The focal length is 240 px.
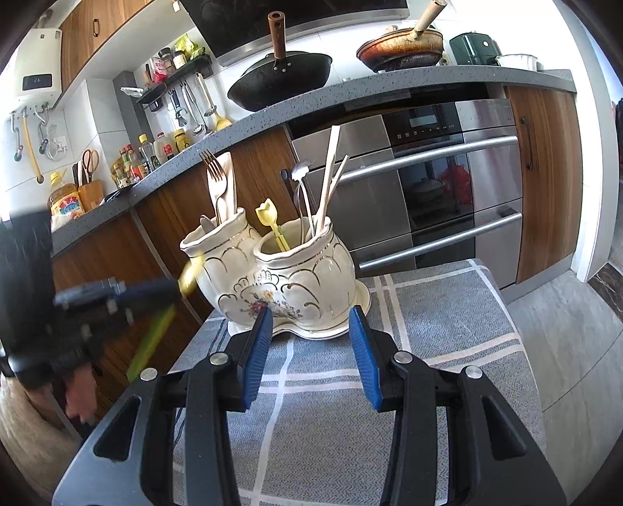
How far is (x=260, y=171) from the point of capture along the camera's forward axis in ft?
1.617

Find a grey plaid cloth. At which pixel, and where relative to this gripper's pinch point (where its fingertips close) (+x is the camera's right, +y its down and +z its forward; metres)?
[428, 311], offset (0.128, 0.024, 0.100)

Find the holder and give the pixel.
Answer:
[288,280]

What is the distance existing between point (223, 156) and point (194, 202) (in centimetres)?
32.9

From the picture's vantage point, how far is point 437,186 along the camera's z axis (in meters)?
0.487

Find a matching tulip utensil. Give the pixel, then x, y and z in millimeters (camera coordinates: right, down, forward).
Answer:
(269, 218), at (-41, -38, 247)

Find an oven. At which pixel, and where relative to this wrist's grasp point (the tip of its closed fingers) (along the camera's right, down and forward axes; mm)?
(448,195), offset (335, -181, 366)

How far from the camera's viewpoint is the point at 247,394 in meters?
0.069

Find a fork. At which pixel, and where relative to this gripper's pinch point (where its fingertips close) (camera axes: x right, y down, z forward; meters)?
(213, 183), offset (-0.117, -0.124, 0.137)

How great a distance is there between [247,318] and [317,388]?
0.350 ft

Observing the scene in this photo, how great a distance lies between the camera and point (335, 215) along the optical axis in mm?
535

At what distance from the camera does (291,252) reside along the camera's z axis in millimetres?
199

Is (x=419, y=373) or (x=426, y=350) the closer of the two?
(x=419, y=373)

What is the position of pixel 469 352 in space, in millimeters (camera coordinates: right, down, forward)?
(145, 88, 168)

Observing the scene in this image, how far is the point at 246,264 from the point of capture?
23.1 cm

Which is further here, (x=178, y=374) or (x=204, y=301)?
(x=204, y=301)

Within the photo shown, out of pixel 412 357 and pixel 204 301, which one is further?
pixel 204 301

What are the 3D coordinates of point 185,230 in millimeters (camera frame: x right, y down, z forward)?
(-321, -64, 564)

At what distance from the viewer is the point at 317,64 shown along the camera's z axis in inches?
20.68

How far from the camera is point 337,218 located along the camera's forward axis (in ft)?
1.767

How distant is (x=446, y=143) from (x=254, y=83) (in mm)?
522

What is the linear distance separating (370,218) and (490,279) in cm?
33.6
